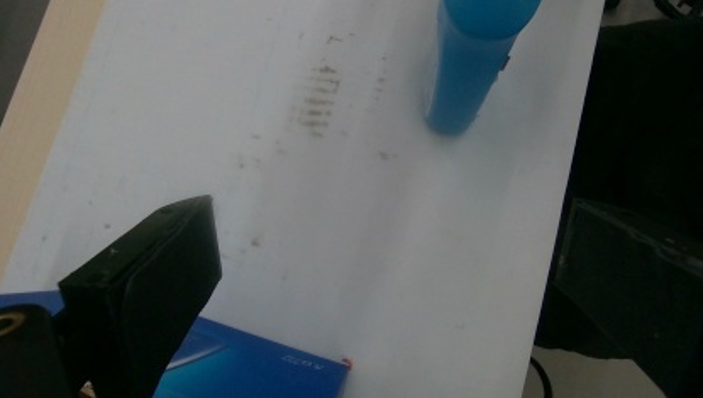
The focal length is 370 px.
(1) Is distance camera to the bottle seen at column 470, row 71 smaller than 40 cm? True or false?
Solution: True
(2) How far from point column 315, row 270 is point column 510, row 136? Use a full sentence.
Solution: From point column 510, row 136 to point column 315, row 270 it is 214 mm.
